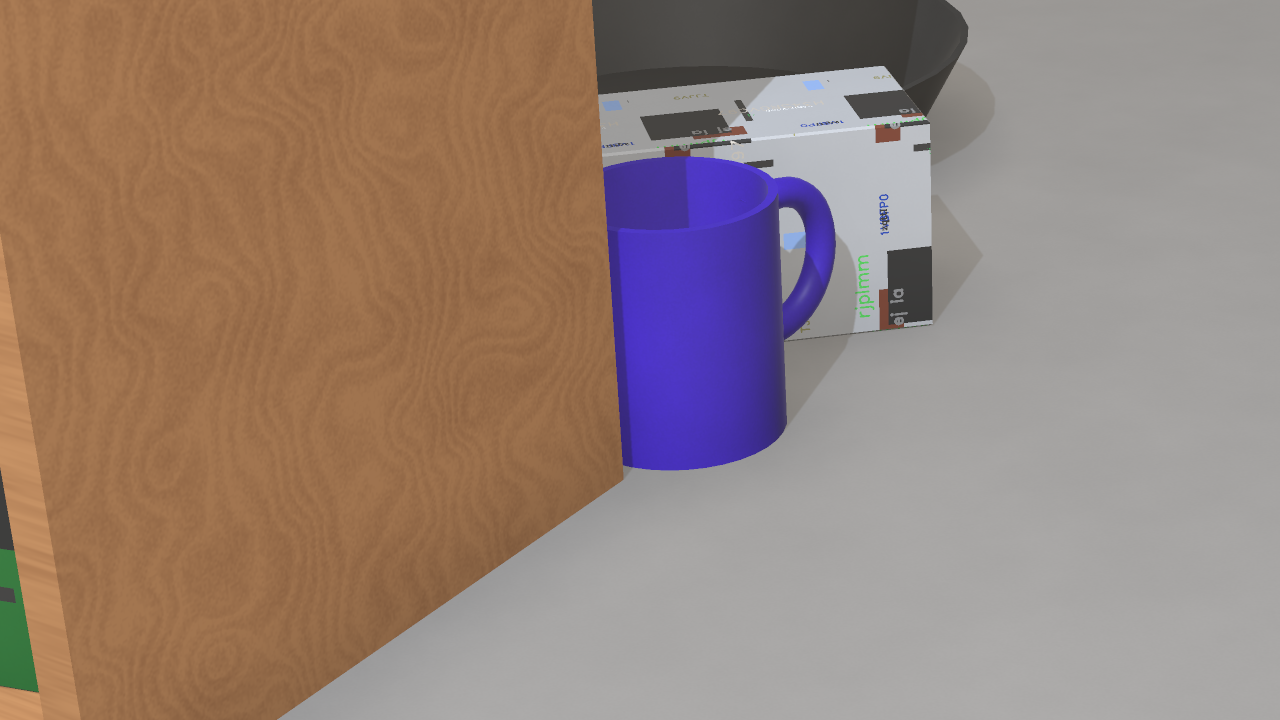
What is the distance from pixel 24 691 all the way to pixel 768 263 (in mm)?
259

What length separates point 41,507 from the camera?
608 mm

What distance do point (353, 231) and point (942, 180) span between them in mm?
405

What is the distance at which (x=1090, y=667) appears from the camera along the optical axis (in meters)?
0.692

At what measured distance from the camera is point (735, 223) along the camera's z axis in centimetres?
78.7

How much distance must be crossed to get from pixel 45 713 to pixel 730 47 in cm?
60.9

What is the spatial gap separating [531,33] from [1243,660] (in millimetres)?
255

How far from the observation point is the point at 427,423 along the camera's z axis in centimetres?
72.1

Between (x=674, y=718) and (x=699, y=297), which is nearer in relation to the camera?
(x=674, y=718)

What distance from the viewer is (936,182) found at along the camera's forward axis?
103.3 centimetres

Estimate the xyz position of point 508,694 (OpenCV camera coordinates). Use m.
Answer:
(-0.035, 0.088, 0.696)

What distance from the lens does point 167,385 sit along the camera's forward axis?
63.3cm

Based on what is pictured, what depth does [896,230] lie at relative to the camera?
88.8 cm

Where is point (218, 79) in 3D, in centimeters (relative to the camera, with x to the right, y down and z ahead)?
(-10.0, -6.7, 62.8)

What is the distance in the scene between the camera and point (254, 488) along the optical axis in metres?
0.667

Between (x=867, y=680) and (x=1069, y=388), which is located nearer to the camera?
(x=867, y=680)

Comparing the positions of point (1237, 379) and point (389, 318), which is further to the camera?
point (1237, 379)
